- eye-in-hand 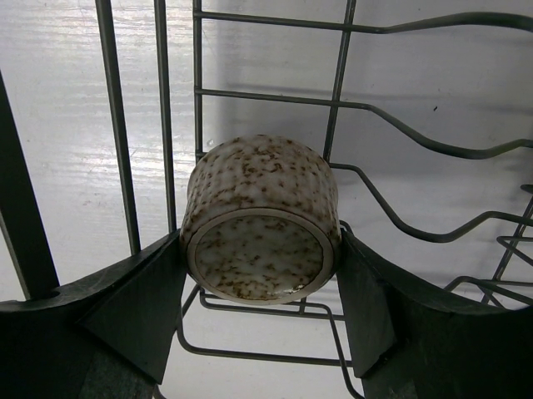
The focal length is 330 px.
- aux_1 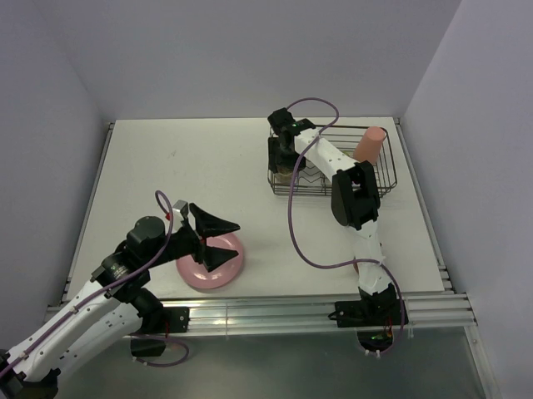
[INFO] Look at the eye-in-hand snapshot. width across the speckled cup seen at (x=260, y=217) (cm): 5.8
